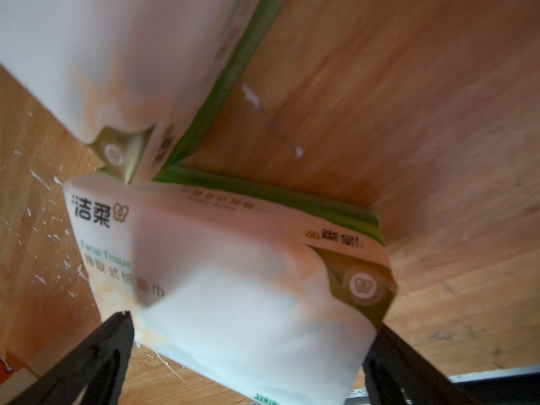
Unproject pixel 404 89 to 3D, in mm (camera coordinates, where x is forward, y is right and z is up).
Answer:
(91, 51, 41)

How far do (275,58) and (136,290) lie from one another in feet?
0.350

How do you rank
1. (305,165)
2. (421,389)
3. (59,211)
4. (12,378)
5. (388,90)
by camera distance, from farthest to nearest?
(12,378) → (59,211) → (305,165) → (388,90) → (421,389)

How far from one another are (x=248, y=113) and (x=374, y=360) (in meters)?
0.109

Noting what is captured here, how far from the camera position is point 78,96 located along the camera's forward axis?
5.7 centimetres

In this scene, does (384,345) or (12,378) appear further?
(12,378)

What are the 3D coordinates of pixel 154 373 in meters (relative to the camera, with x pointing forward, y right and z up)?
(0.258, -0.137, -0.188)

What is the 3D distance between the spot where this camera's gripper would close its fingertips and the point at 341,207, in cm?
6.5

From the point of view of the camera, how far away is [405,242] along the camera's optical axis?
4.55 inches

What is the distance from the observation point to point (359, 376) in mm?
161

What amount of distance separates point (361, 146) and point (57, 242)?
28.3cm

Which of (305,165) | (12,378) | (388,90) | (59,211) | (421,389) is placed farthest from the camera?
(12,378)

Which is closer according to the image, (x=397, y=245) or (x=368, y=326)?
(x=368, y=326)

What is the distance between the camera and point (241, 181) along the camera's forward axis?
124mm

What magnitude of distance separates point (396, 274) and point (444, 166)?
55 millimetres

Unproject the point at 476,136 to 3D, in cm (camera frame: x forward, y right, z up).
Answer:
(9.3, 7.6, 2.3)

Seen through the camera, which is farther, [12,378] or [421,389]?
[12,378]

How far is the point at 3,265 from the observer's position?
0.275m

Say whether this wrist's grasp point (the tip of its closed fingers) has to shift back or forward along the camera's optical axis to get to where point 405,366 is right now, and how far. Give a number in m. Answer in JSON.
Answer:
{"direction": "back", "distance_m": 0.021}

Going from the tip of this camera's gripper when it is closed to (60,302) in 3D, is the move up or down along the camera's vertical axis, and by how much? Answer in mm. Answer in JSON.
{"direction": "down", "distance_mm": 70}

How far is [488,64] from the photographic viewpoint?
8.3cm

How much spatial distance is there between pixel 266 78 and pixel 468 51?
71 mm

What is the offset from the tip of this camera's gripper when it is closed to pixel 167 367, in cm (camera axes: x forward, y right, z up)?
(14.6, -10.4, -12.0)

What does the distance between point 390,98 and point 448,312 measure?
10.3cm

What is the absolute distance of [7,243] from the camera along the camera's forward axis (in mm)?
245

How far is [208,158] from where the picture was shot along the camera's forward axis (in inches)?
4.94

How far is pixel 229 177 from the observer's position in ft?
0.414
